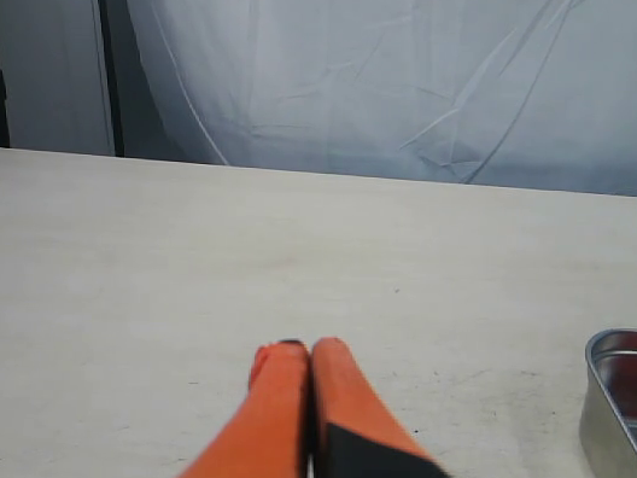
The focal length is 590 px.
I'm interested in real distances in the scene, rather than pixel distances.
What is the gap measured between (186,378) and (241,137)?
40.5 centimetres

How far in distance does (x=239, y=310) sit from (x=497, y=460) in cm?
20.1

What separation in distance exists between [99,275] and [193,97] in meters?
0.334

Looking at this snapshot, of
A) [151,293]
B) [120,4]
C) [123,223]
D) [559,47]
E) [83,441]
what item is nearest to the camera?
[83,441]

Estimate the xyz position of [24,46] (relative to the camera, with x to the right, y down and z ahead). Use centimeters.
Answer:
(-47.2, -30.9, 94.5)

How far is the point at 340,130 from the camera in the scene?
700 mm

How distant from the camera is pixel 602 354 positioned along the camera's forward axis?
13.78 inches

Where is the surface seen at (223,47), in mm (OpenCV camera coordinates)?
(-108, -218, 673)

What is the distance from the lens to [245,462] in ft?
0.246

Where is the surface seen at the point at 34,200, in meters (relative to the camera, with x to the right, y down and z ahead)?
(-0.272, -0.036, 0.565)

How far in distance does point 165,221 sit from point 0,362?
20.6cm

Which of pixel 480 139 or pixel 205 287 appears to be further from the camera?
pixel 480 139

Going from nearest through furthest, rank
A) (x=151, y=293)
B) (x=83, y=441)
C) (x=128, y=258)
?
1. (x=83, y=441)
2. (x=151, y=293)
3. (x=128, y=258)

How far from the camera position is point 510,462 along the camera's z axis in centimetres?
34.2

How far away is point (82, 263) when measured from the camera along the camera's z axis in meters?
0.478

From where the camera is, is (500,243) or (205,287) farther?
(500,243)

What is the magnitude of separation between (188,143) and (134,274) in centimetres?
35.8

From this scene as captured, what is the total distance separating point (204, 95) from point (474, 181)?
34.6cm

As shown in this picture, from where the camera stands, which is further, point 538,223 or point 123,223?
point 538,223

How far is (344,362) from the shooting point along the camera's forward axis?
0.104m

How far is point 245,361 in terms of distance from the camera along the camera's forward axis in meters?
0.395

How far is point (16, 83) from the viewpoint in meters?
0.972

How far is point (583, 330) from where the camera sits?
45.5 cm
